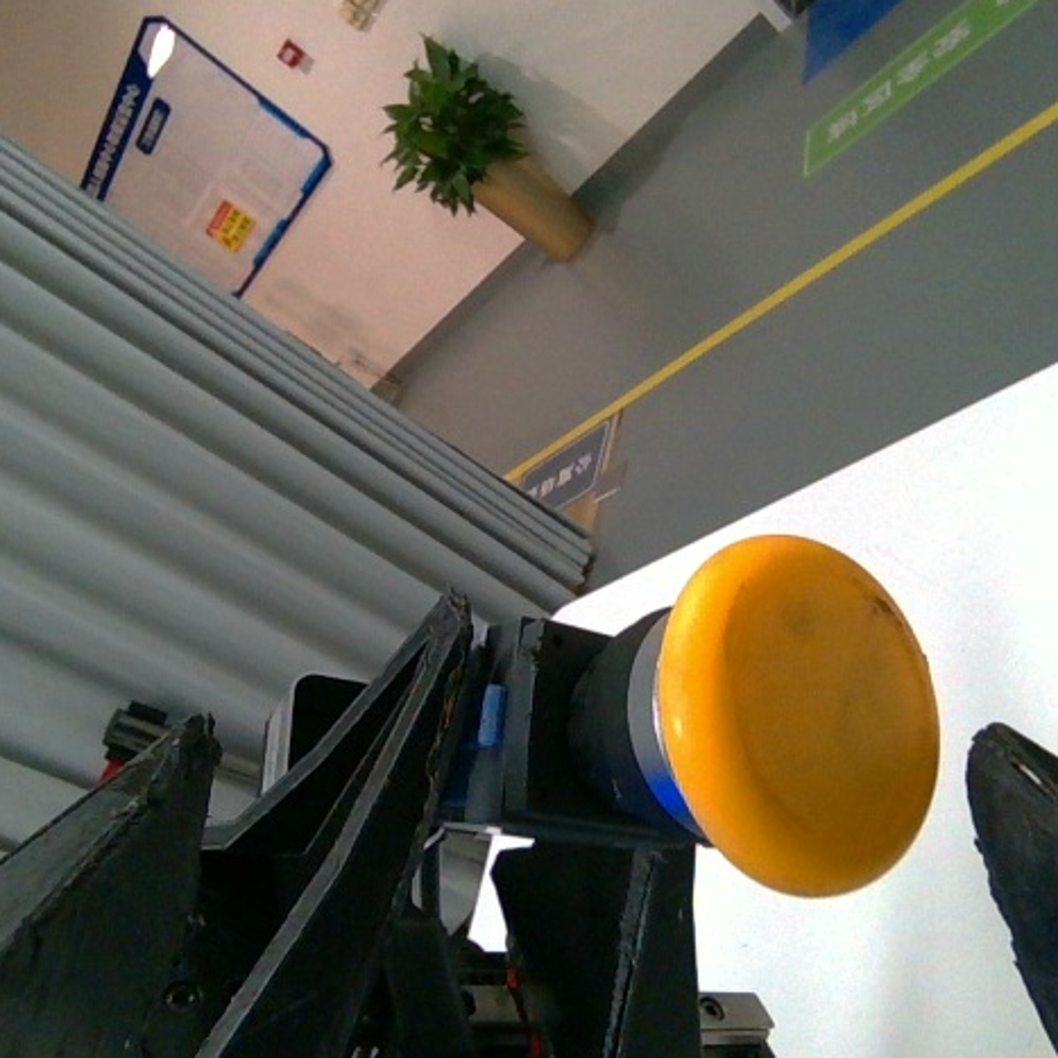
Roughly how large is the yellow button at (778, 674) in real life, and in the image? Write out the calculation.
Physical size ≈ 3.6 cm
Edge pixels: (718, 553), (878, 873)
Size in the image = √((878 - 718)² + (873 - 553)²) = 358 px
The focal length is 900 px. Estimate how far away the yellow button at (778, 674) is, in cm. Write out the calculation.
Depth = focal length · physical size / size in the image = 900 · 3.6 / 358 = 9.1 cm
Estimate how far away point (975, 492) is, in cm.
49.9
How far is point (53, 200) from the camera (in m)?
1.738
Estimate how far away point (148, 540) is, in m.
1.661
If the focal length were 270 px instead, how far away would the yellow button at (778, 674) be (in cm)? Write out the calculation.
Depth = focal length · physical size / size in the image = 270 · 3.6 / 358 = 2.7 cm
